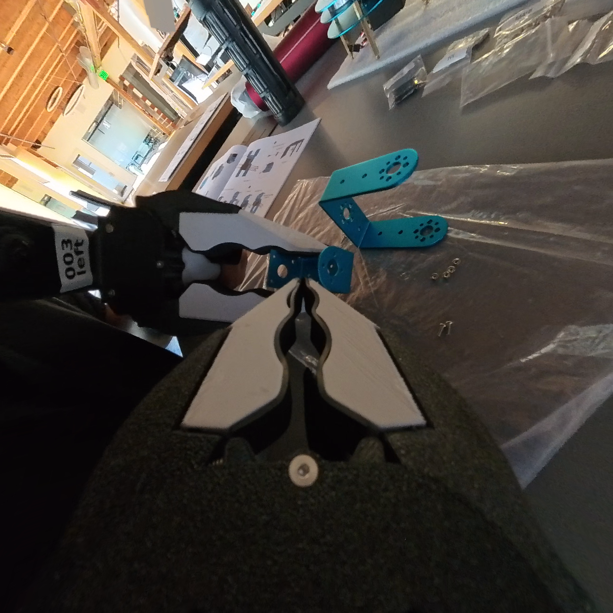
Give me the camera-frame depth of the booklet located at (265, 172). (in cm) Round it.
41 cm
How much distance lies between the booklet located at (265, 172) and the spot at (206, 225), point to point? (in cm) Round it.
29 cm
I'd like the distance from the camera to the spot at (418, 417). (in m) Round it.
0.07 m
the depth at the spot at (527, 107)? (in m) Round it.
0.17 m
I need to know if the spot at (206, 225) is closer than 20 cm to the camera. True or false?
True
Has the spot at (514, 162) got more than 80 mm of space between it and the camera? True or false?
True
